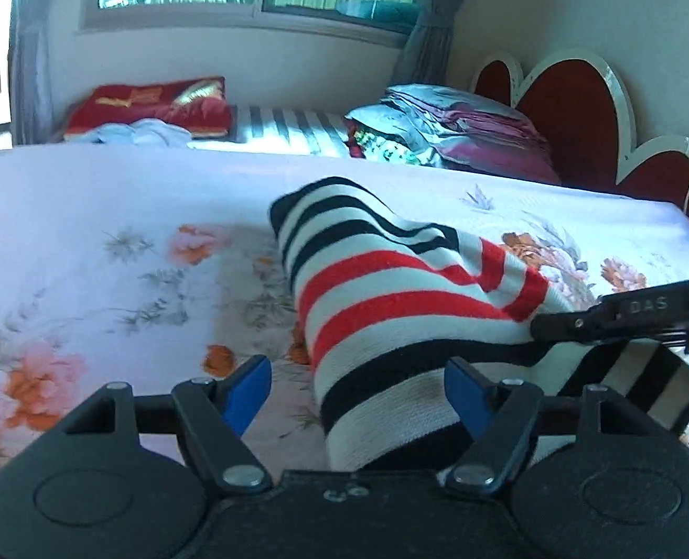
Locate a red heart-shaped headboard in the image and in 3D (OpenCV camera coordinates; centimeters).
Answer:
[574, 110], at (85.6, -63.3, 117.3)

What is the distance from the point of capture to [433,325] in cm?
18.4

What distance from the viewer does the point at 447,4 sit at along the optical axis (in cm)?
144.7

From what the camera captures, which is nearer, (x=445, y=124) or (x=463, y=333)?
(x=463, y=333)

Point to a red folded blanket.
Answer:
(149, 107)

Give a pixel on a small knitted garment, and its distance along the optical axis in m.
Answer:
[406,293], 0.198 m

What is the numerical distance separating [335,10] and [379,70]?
43.2 cm

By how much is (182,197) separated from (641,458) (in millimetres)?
408

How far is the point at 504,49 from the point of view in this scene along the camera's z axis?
158.2 centimetres

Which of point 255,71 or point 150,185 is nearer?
point 150,185

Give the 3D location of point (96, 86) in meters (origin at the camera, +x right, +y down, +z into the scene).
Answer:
(-1.137, -0.864, 1.342)

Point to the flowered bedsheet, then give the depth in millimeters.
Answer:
[107,241], 296 millimeters

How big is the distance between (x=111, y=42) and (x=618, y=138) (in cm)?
206.6

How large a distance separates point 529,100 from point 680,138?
2.465 feet

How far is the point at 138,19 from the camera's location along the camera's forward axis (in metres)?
1.270

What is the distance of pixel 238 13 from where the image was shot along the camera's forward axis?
1400 millimetres

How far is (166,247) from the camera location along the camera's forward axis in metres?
0.308

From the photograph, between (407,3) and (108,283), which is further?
(407,3)

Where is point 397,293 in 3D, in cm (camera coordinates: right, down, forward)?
(2.7, 0.7, 19.9)

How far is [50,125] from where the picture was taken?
4.301 feet

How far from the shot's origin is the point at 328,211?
0.265 metres
